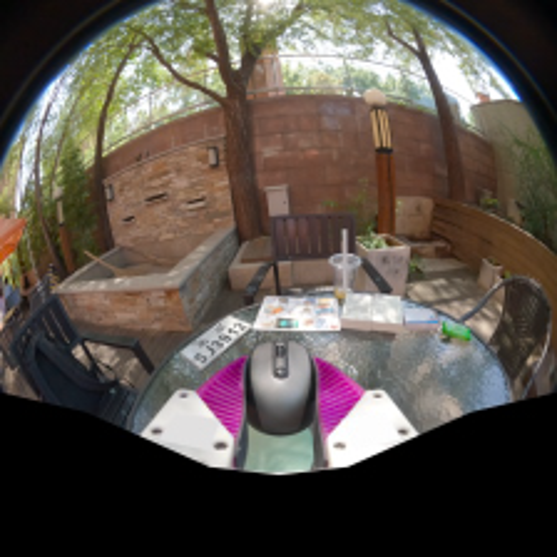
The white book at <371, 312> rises 0.033m from the table.
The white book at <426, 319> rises 0.020m from the table.
